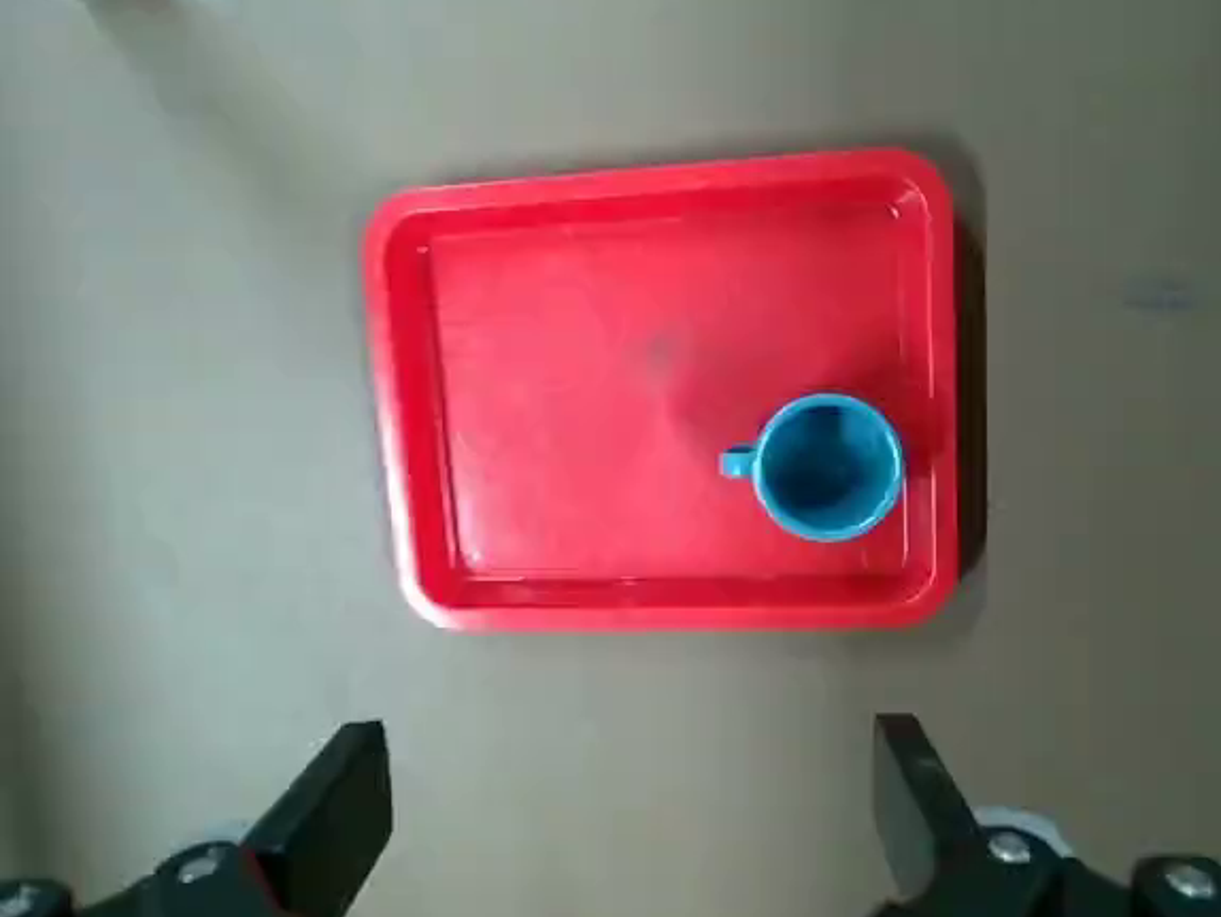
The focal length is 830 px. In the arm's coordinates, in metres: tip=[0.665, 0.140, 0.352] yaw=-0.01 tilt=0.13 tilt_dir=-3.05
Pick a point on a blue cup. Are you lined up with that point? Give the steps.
Blue cup: pixel (830, 469)
Spot straight below the gripper: (742, 465)
Gap right in the image: about 0.049 m
Gap up in the image: about -0.010 m
Image right, in the arm's axes = (cos(yaw), sin(yaw)) = (cos(-0.01), sin(-0.01)) = (1.000, -0.010)
Image up, in the arm's axes = (-sin(yaw), cos(yaw)) = (0.010, 1.000)
Move = gap right * image right + gap up * image up = 0.049 * (1.000, -0.010) + (-0.010) * (0.010, 1.000) = (0.049, -0.010) m
Target = tip + move = (0.665, 0.140) + (0.049, -0.010) = (0.714, 0.130) m
Length of the move = sqrt(0.049^2 + (-0.010)^2) = 0.050 m
Lined up (within 0.02 m)? 0.050 >= 0.02, so no
